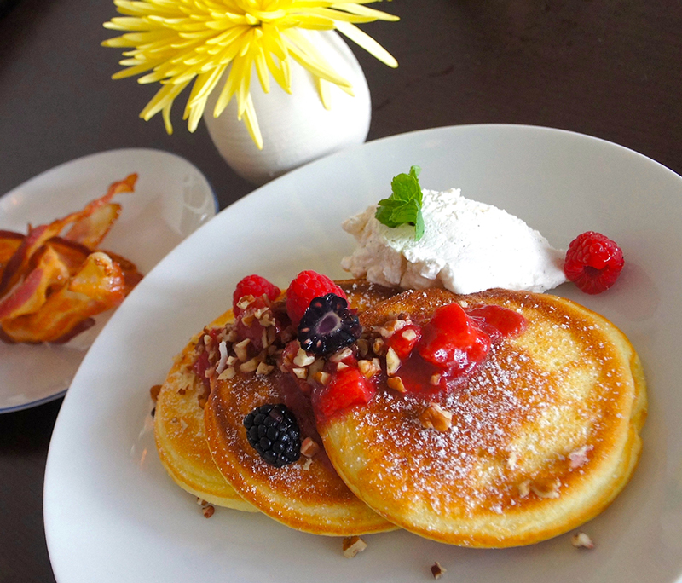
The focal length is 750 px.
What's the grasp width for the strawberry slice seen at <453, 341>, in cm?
2.2 centimetres

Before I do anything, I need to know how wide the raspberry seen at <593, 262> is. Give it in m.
0.022 metres

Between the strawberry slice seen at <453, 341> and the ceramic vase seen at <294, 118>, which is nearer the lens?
The strawberry slice

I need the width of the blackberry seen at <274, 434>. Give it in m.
0.021 metres

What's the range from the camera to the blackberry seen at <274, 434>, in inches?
9.7 inches

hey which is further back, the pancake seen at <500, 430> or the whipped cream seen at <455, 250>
The whipped cream

